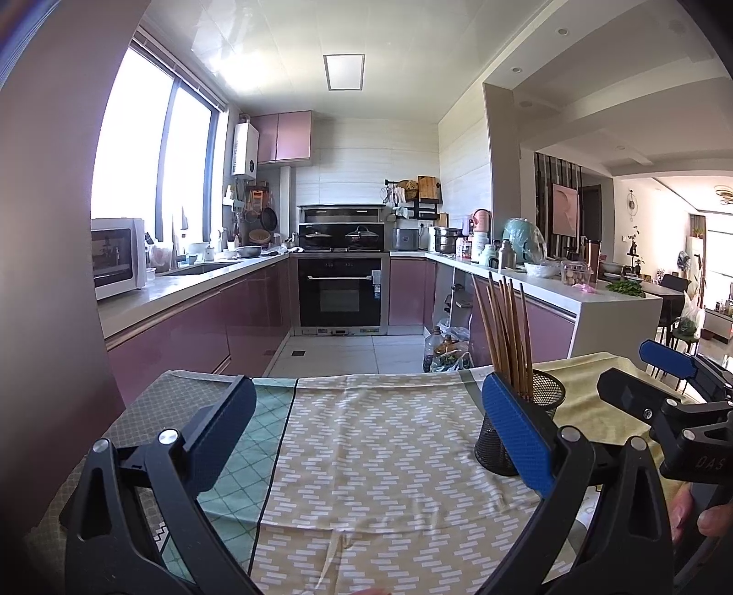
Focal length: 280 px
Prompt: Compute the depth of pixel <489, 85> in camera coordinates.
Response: Approx. 1.59 meters.

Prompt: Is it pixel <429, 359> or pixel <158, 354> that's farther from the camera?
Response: Pixel <429, 359>.

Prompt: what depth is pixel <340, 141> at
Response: Approx. 2.79 meters.

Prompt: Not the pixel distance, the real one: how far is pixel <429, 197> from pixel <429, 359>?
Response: Approx. 1.85 meters.

